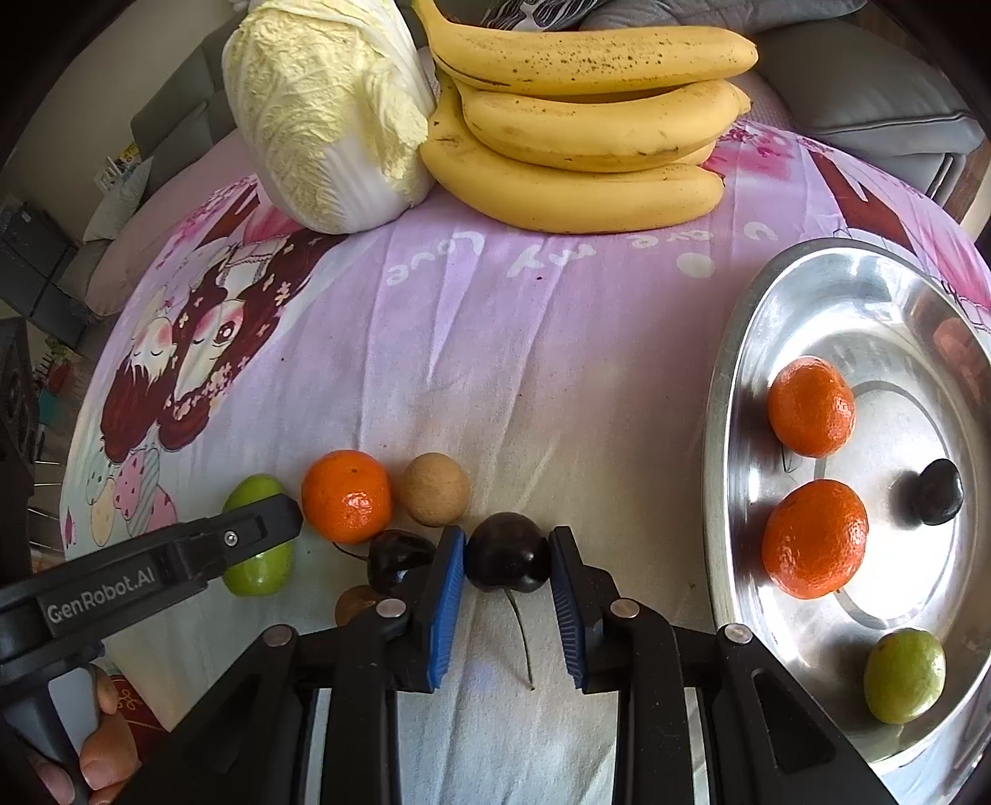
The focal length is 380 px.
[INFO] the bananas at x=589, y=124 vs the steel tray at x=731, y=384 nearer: The steel tray.
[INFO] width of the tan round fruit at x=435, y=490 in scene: 2.7 cm.
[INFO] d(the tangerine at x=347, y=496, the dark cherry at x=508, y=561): 6.1 cm.
